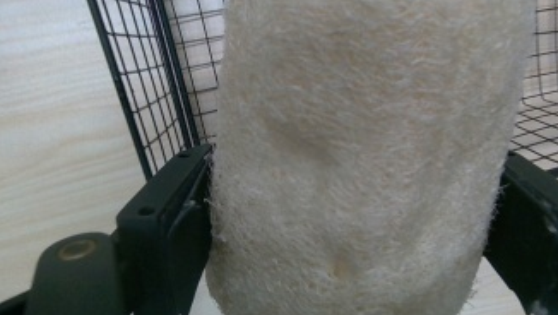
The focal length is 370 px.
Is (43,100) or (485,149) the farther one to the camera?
(43,100)

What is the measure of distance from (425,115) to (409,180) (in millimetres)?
11

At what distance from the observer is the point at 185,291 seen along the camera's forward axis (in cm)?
7.6

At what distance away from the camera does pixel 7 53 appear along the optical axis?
195 millimetres

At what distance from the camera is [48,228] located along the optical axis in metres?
0.222

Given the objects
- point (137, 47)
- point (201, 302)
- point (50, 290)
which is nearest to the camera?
point (50, 290)

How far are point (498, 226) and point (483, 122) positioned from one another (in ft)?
0.105

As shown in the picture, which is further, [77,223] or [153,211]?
[77,223]

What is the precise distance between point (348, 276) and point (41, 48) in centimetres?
20.0

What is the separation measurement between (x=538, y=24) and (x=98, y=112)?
0.262 metres

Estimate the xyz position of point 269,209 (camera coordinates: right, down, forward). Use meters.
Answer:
(-0.002, 0.009, 0.068)

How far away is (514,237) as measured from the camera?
75 millimetres

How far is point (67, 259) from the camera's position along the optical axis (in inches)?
2.50

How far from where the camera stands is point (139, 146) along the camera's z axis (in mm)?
130

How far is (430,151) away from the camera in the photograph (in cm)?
6.0

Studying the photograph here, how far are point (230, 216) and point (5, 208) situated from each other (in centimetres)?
20.0

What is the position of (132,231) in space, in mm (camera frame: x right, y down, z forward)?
(-25, 13, 67)

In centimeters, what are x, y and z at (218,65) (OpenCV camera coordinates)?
(-3.3, -5.0, 20.3)

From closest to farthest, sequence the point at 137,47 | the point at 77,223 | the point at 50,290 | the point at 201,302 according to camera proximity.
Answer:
the point at 50,290, the point at 137,47, the point at 77,223, the point at 201,302

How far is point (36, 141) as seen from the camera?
0.682 ft

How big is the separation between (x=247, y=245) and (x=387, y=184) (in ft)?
0.098

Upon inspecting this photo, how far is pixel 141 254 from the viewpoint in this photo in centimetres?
6.8

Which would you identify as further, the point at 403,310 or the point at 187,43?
the point at 187,43
